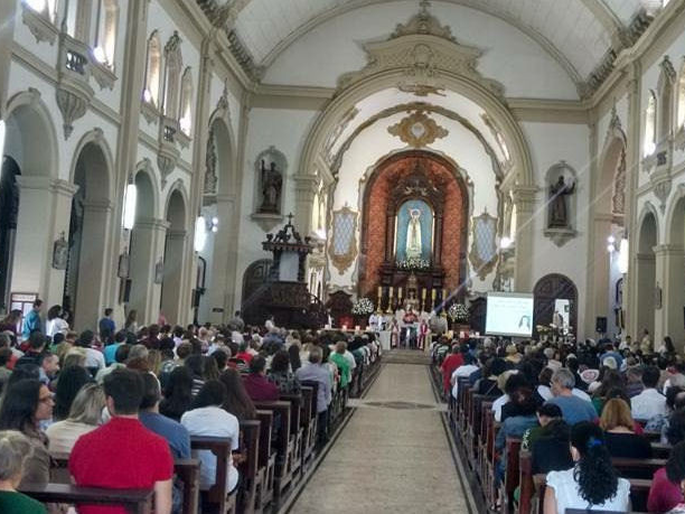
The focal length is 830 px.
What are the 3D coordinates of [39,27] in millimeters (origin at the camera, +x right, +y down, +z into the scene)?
(-4442, -3384, 12719)

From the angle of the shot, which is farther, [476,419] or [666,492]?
[476,419]

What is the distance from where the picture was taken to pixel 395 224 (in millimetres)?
35655

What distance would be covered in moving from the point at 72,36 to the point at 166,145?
427cm

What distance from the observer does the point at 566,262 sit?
24873 mm

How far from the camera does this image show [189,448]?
15.9ft

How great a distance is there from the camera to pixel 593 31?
21.9m

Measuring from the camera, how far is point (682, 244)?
55.4 feet

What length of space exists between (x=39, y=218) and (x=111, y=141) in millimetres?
2409

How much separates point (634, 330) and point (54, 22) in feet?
45.1

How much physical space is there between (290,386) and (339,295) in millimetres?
24051

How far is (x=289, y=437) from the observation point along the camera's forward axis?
25.6 ft

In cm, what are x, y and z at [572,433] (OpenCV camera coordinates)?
(119, 91, 421)

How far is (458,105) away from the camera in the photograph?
29207 millimetres

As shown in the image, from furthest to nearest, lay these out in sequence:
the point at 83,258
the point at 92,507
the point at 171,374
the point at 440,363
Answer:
the point at 440,363
the point at 83,258
the point at 171,374
the point at 92,507

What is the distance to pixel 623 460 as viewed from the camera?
16.0 ft

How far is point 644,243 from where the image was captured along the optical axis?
63.7 ft

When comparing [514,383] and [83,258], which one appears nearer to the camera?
[514,383]

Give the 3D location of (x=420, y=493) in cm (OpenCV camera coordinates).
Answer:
(71, 214, 751)

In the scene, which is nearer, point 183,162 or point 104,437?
point 104,437

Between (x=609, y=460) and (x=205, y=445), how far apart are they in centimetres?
250

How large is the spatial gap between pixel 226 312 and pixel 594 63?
12.8 metres

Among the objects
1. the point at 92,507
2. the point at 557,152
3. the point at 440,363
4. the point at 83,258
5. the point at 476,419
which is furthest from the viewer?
the point at 557,152
